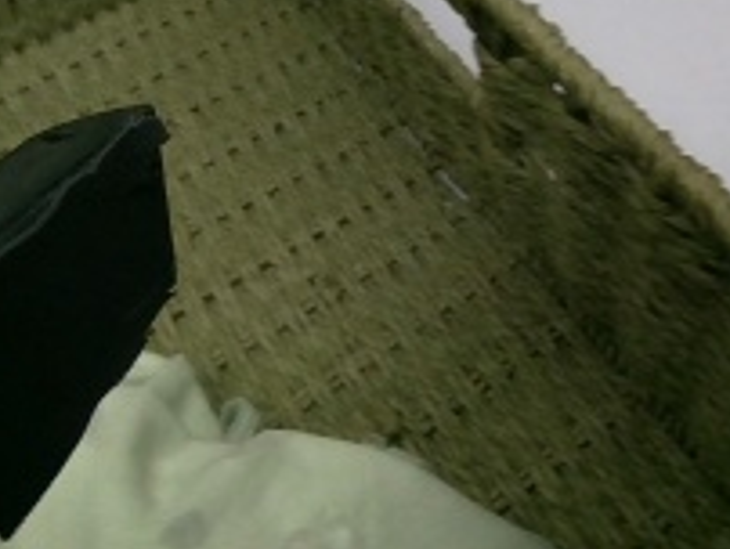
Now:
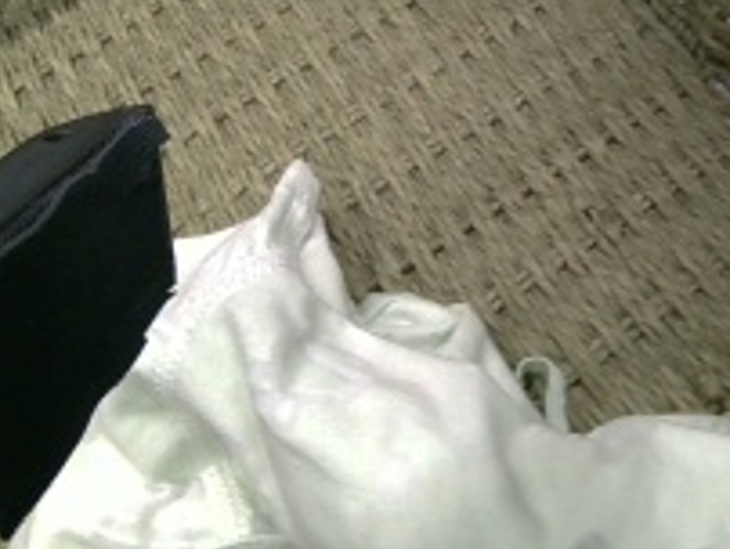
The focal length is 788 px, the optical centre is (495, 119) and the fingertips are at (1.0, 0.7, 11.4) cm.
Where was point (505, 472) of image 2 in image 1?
[139, 466]
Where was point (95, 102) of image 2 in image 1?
out of view
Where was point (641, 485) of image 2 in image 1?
[256, 476]
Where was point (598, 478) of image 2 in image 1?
[215, 467]
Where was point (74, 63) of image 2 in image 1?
out of view
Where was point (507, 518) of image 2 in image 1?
[124, 498]
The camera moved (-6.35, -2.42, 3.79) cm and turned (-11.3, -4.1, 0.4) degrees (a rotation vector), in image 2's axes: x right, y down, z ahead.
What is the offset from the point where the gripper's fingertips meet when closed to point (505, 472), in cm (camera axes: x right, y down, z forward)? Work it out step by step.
Same point in image 1: (139, 466)
Lens distortion: small
With the camera's turn undone = (139, 466) rotated by (11.3, 4.1, -0.4) degrees = (226, 288)
Parallax in x = 226 - 505 = -279 px
Pixels from centre = 226 - 495 = -269 px
Depth = (focal length * move right - pixels from centre * move ahead) / parallax = (788 * (-6.35) - (-269) * 3.79) / (-279) = (-5003.8 - (-1019.51)) / (-279) = -3984.29 / (-279) = 14.3 cm
Right of the camera = (x - centre x) * depth / focal length = (505 - 495) * 14.3 / 788 = 0.2 cm
Down from the camera = (y - centre y) * depth / focal length = (472 - 119) * 14.3 / 788 = 6.4 cm
From the fingertips = (right, down, depth) - fingertips = (0.2, 6.4, 14.3) - (1.0, 0.7, 11.4) = (-0.8, 5.7, 2.9) cm
Would closing now pinch that exact spot? no
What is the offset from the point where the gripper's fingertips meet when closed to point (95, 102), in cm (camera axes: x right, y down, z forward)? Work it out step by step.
Same point in image 1: out of view, so can't triangulate
Estimated depth ~ 25.1 cm
Right of the camera = (x - centre x) * depth / focal length = (95 - 495) * 25.1 / 788 = -12.7 cm
Down from the camera = (y - centre y) * depth / focal length = (102 - 119) * 25.1 / 788 = -0.5 cm
From the fingertips = (right, down, depth) - fingertips = (-12.7, -0.5, 25.1) - (1.0, 0.7, 11.4) = (-13.7, -1.2, 13.7) cm
Would closing now pinch that exact spot? no
